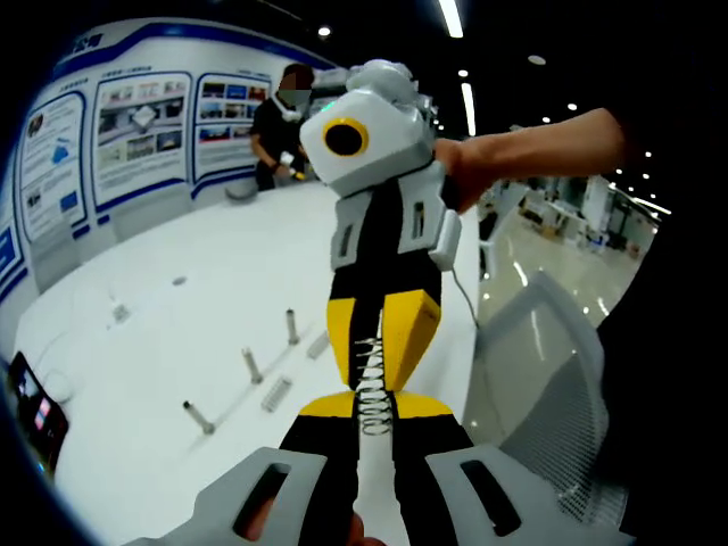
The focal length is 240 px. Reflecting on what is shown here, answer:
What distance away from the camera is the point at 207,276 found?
17.87 inches

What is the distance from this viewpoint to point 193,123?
54.34 inches

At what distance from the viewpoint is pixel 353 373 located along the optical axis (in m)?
0.113

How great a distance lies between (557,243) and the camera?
388.7cm

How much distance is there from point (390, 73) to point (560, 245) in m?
5.536

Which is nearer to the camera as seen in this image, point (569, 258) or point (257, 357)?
point (257, 357)

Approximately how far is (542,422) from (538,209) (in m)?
5.744

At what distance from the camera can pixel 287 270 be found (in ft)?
1.682

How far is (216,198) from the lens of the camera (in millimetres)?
2002

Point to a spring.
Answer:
[370, 381]

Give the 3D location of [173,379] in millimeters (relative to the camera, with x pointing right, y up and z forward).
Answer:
(-269, -139, 231)

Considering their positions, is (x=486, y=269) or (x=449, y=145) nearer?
(x=449, y=145)

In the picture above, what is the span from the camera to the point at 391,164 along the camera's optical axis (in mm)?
135

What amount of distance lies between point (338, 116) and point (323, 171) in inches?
1.62

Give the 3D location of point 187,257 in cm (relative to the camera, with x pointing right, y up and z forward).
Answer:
(-48.9, 5.8, 51.8)

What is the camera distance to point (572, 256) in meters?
3.411

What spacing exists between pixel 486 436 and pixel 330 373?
0.224 m

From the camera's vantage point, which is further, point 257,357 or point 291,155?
point 291,155
